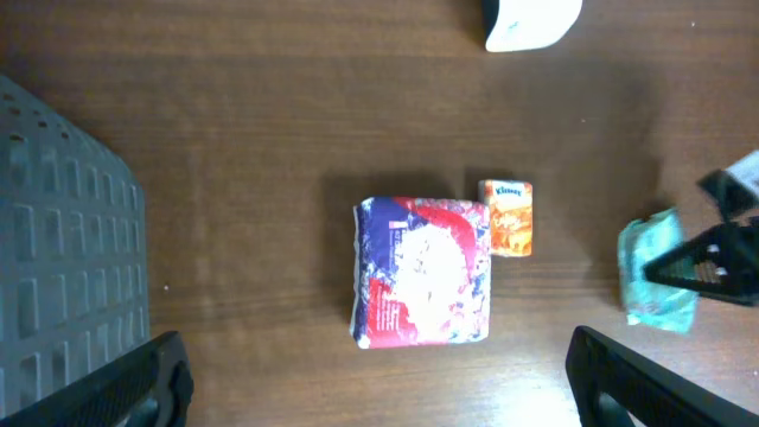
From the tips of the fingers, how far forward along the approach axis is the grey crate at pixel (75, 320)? I'd say 0.106 meters.
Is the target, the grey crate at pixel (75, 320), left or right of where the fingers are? The answer is left.
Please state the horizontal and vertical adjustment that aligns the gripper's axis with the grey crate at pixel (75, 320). The gripper should go 0.183 meters to the left and 0.086 meters down.
